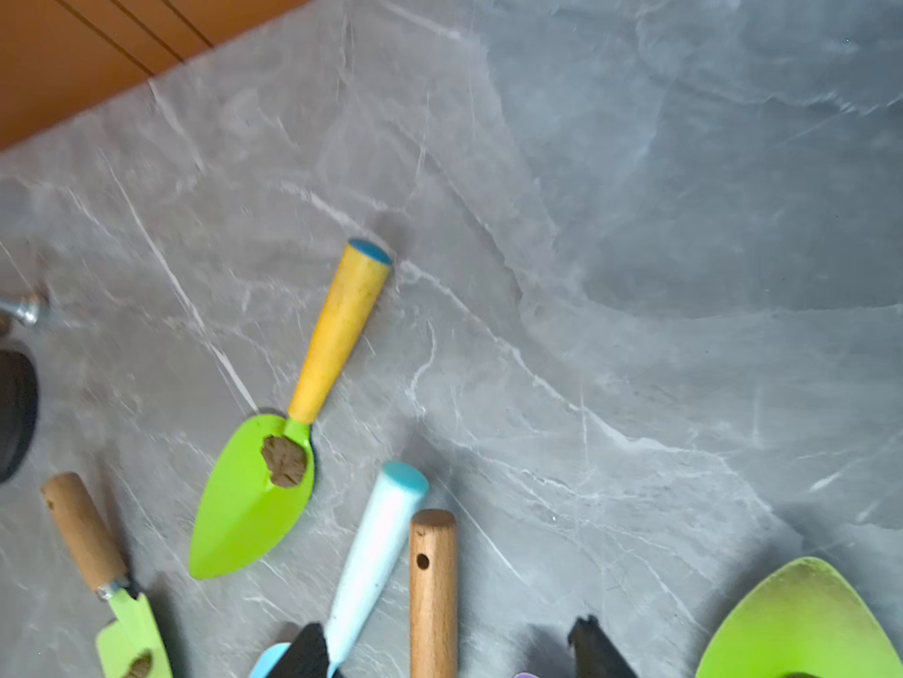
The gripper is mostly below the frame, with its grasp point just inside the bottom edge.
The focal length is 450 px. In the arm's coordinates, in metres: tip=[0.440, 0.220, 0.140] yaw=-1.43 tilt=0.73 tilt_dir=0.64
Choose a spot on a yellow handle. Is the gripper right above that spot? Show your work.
Yellow handle: pixel (365, 263)
Spot straight below the gripper: (560, 554)
Gap right in the image ≈ -0.086 m
Gap up in the image ≈ 0.130 m
Image right, in the arm's axes = (cos(yaw), sin(yaw)) = (cos(-1.43), sin(-1.43)) = (0.140, -0.990)
Image up, in the arm's axes = (-sin(yaw), cos(yaw)) = (0.990, 0.140)
Move = gap right × image right + gap up × image up = -0.086 × (0.140, -0.990) + 0.130 × (0.990, 0.140) = (0.117, 0.103) m
New position = tip + move = (0.440, 0.220) + (0.117, 0.103) = (0.557, 0.323) m
Length of the move = √(0.117² + 0.103²) = 0.156 m
Lined up (within 0.02 m)? 0.156 ≥ 0.02, so no
